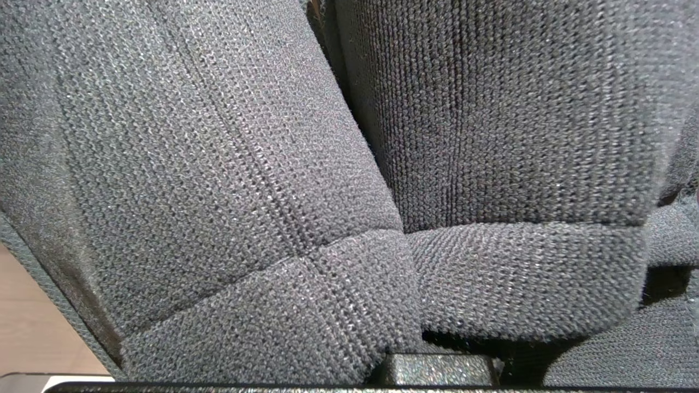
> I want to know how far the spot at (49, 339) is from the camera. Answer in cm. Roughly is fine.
Depth: 72 centimeters.
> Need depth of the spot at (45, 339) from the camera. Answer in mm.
The camera is 723 millimeters from the spot at (45, 339).
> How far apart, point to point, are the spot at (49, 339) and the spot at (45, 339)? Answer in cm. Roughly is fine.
Close to 1 centimeter.
